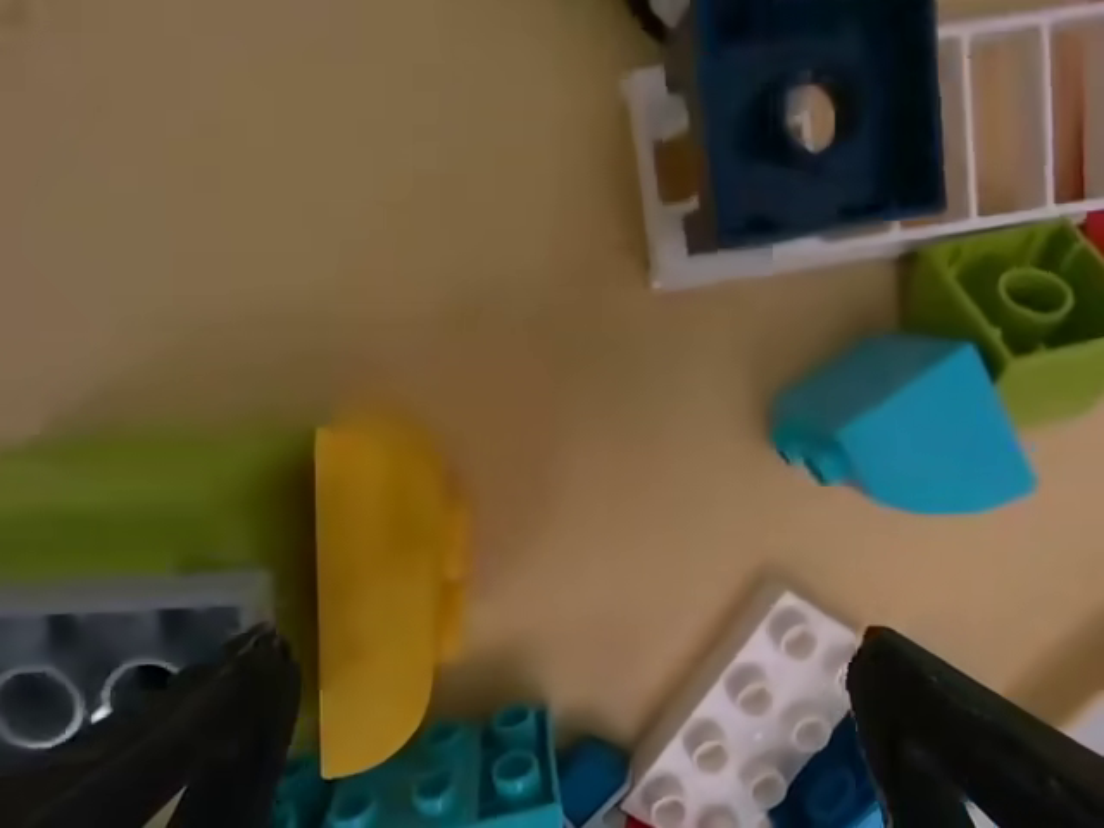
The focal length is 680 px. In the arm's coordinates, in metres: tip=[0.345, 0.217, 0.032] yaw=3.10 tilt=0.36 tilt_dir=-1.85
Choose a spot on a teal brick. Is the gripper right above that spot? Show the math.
Teal brick: pixel (433, 778)
Spot straight below the gripper: (547, 546)
Error right in the picture ≈ -0.024 m
Error up in the picture ≈ -0.042 m
Picture right, in the arm's axes = (cos(yaw), sin(yaw)) = (cos(3.10), sin(3.10)) = (-0.999, 0.042)
Picture up, in the arm's axes = (-sin(yaw), cos(yaw)) = (-0.042, -0.999)
Move = error right * picture right + error up * picture up = -0.024 * (-0.999, 0.042) + (-0.042) * (-0.042, -0.999) = (0.026, 0.041) m
New position = tip + move = (0.345, 0.217) + (0.026, 0.041) = (0.371, 0.258) m
Length of the move = sqrt(0.026^2 + 0.041^2) = 0.049 m
Lined up (within 0.02 m)? 0.049 >= 0.02, so no
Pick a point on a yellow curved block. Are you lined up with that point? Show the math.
Yellow curved block: pixel (376, 589)
Spot straight below the gripper: (547, 546)
Error right in the picture ≈ -0.031 m
Error up in the picture ≈ 0.003 m
Picture right, in the arm's axes = (cos(yaw), sin(yaw)) = (cos(3.10), sin(3.10)) = (-0.999, 0.042)
Picture up, in the arm's axes = (-sin(yaw), cos(yaw)) = (-0.042, -0.999)
Move = error right * picture right + error up * picture up = -0.031 * (-0.999, 0.042) + 0.003 * (-0.042, -0.999) = (0.031, -0.004) m
New position = tip + move = (0.345, 0.217) + (0.031, -0.004) = (0.376, 0.213) m
Length of the move = sqrt(0.031^2 + (-0.004)^2) = 0.031 m
Lined up (within 0.02 m)? 0.031 >= 0.02, so no
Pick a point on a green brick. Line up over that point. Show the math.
Green brick: pixel (157, 501)
Spot straight below the gripper: (547, 546)
Error right in the picture ≈ -0.071 m
Error up in the picture ≈ 0.018 m
Picture right, in the arm's axes = (cos(yaw), sin(yaw)) = (cos(3.10), sin(3.10)) = (-0.999, 0.042)
Picture up, in the arm's axes = (-sin(yaw), cos(yaw)) = (-0.042, -0.999)
Move = error right * picture right + error up * picture up = -0.071 * (-0.999, 0.042) + 0.018 * (-0.042, -0.999) = (0.070, -0.021) m
New position = tip + move = (0.345, 0.217) + (0.070, -0.021) = (0.415, 0.196) m
Length of the move = sqrt(0.070^2 + (-0.021)^2) = 0.073 m
Lined up to begin with (within 0.02 m)? 0.073 >= 0.02, so no
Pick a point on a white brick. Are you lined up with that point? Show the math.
White brick: pixel (742, 715)
Spot straight below the gripper: (547, 546)
Error right in the picture ≈ 0.044 m
Error up in the picture ≈ -0.038 m
Picture right, in the arm's axes = (cos(yaw), sin(yaw)) = (cos(3.10), sin(3.10)) = (-0.999, 0.042)
Picture up, in the arm's axes = (-sin(yaw), cos(yaw)) = (-0.042, -0.999)
Move = error right * picture right + error up * picture up = 0.044 * (-0.999, 0.042) + (-0.038) * (-0.042, -0.999) = (-0.042, 0.040) m
New position = tip + move = (0.345, 0.217) + (-0.042, 0.040) = (0.303, 0.257) m
Length of the move = sqrt((-0.042)^2 + 0.040^2) = 0.058 m
Lined up (within 0.02 m)? 0.058 >= 0.02, so no
